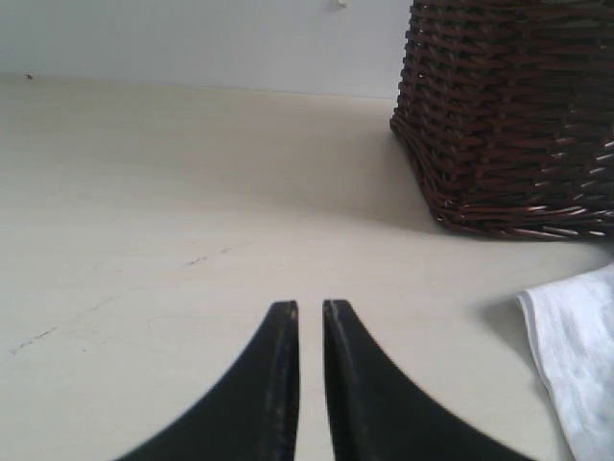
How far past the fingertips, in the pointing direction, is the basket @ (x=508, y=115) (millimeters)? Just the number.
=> 250
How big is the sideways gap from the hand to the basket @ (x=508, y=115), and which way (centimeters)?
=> 14.8 to the right
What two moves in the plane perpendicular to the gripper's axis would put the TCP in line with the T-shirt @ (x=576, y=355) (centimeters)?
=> 17.3 to the right, then 12.5 down
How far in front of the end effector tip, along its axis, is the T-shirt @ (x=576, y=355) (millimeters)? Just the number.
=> 154
